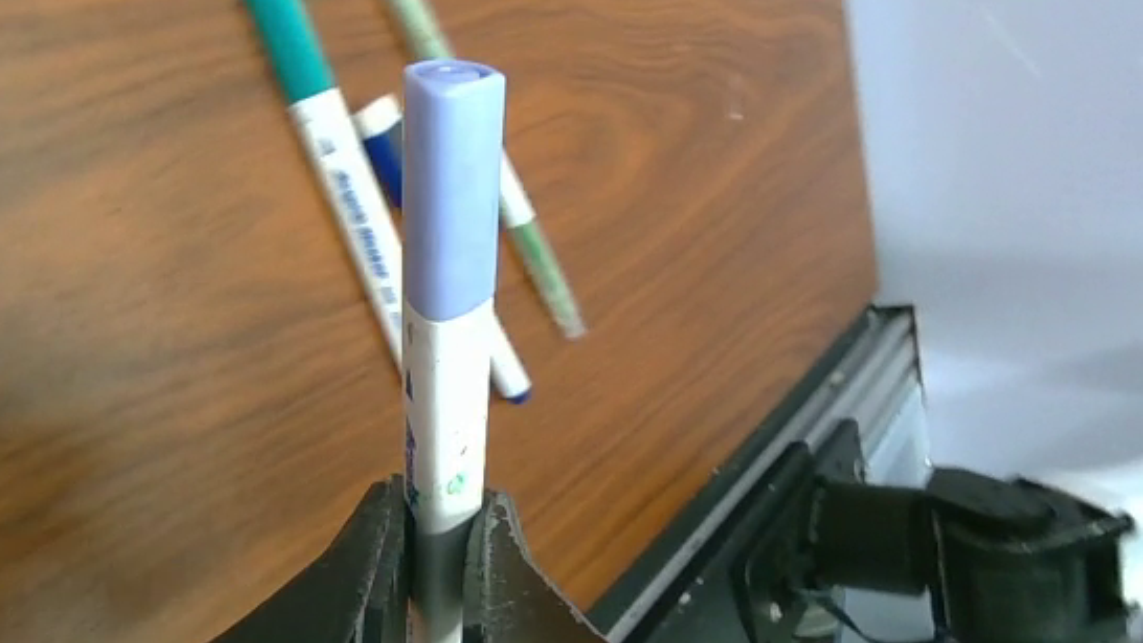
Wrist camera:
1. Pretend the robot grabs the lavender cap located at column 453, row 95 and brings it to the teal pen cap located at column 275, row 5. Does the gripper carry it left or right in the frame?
left
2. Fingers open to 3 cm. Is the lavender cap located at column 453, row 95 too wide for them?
no
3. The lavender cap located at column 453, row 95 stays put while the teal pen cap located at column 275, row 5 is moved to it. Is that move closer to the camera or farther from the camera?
closer
